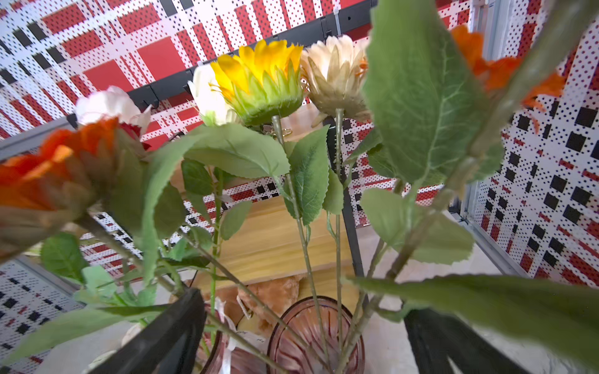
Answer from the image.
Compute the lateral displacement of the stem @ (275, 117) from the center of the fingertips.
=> 2.3 centimeters left.
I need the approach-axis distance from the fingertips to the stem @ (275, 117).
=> 11.5 centimeters.
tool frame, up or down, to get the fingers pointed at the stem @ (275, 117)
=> Up.
